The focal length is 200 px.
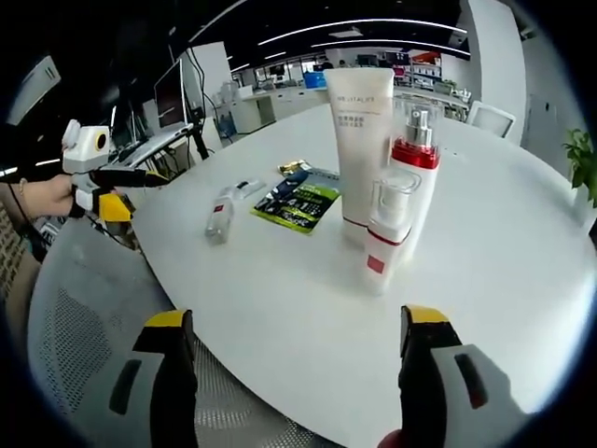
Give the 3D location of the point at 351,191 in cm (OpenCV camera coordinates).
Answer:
(5.3, -3.1, 18.5)

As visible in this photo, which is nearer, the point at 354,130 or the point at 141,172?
the point at 354,130

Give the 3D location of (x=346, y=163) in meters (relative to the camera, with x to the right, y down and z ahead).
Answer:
(0.046, -0.055, 0.170)

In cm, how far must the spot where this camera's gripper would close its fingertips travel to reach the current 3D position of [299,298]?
6.4

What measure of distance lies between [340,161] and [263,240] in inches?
5.67

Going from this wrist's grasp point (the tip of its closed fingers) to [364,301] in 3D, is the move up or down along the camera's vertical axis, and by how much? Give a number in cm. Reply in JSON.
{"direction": "down", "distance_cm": 1.9}

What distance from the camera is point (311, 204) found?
294mm

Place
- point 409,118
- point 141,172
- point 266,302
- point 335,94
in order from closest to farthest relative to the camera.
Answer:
point 409,118
point 335,94
point 266,302
point 141,172

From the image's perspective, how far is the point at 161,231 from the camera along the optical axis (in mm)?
326

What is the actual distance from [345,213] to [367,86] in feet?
0.44

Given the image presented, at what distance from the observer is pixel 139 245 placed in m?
0.32

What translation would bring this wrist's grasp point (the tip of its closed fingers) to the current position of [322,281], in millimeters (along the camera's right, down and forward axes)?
(15, 5, 70)

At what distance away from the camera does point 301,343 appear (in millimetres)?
152

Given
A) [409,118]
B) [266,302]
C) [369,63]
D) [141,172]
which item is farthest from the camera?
[369,63]

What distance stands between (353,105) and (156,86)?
3.013 ft

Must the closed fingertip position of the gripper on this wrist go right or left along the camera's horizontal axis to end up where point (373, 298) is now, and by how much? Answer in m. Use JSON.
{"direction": "right", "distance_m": 0.064}

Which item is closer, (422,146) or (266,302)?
(422,146)

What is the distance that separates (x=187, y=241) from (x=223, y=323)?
168mm

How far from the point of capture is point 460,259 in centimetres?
17.2

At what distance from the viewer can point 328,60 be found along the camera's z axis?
154.02 inches

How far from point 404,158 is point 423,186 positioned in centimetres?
2.6

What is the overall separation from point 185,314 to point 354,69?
20.4cm

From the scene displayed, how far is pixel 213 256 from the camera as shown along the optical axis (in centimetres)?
25.1

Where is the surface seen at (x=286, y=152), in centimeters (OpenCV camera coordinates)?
(-2.5, -18.1, 47.8)

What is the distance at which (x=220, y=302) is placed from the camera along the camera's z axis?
7.69 inches

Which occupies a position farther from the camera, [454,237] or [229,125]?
[229,125]

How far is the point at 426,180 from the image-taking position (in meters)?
0.12
